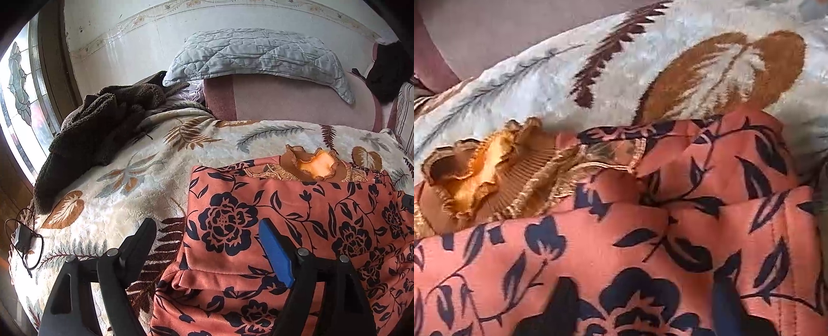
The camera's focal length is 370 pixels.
Operator: Camera-wise, the surface at x=654, y=188 or the collar at x=490, y=173, which is closer?
A. the surface at x=654, y=188 B. the collar at x=490, y=173
Robot: A. the surface at x=654, y=188
Operator: I'd like the distance from the camera to the surface at x=418, y=124.
A. 45.0 cm B. 10.4 cm C. 21.6 cm
Robot: A. 45.0 cm
Operator: how far away is the surface at x=731, y=234 from the camera in this shot
A. 34.8 cm B. 15.9 cm
Robot: B. 15.9 cm
Operator: Distance from the surface at x=418, y=124 to the surface at x=522, y=234?
A. 35.2 cm B. 19.2 cm C. 64.8 cm D. 10.4 cm
Robot: A. 35.2 cm
Operator: Which is at less depth: the surface at x=522, y=234 or the surface at x=685, y=300?
A. the surface at x=685, y=300 B. the surface at x=522, y=234
Robot: A. the surface at x=685, y=300
